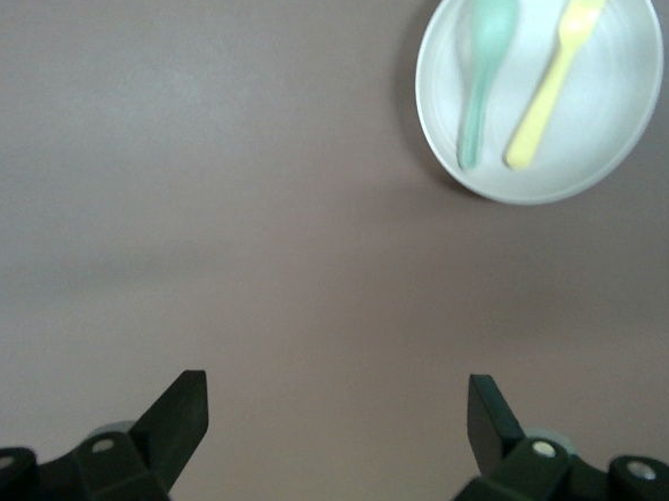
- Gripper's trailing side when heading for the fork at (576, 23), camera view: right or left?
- Left
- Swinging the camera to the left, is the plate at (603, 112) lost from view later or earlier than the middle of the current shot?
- Earlier
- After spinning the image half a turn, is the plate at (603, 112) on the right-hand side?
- No
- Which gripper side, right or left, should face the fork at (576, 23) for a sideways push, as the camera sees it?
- Right
